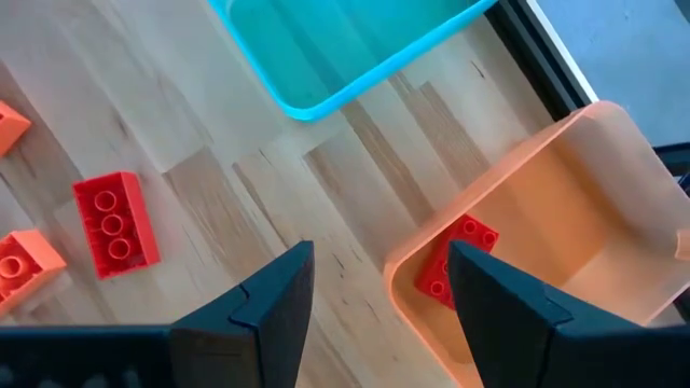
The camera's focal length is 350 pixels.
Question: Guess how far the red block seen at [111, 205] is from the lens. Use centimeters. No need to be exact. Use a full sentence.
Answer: Judging by eye, the red block seen at [111, 205] is 23 cm from the camera.

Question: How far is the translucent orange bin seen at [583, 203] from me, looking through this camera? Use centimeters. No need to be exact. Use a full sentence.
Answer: The distance between the lens and the translucent orange bin is 28 cm.

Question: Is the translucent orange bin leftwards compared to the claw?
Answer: no

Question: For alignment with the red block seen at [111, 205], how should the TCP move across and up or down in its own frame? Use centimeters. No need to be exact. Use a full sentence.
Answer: The sideways and vertical offset from the gripper's axis to the red block seen at [111, 205] is 17 cm to the left and 3 cm down.

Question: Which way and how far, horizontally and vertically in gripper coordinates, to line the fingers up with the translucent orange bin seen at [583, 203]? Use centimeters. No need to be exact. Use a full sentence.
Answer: To line the gripper up with the translucent orange bin seen at [583, 203] in its own frame, it should move 18 cm to the right and 5 cm down.

